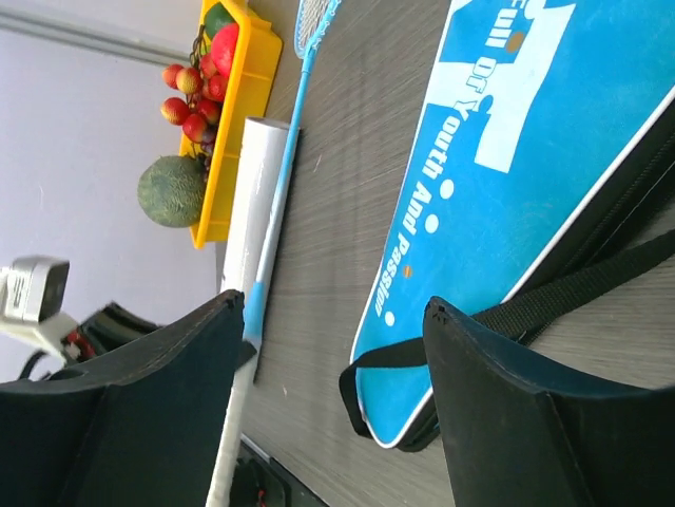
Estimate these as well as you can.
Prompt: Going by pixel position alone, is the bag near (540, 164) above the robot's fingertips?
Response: Yes.

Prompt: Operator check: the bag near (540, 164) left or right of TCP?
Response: Right.

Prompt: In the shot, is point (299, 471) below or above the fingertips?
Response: Below.

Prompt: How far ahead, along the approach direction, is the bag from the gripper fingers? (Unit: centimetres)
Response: 8 centimeters.

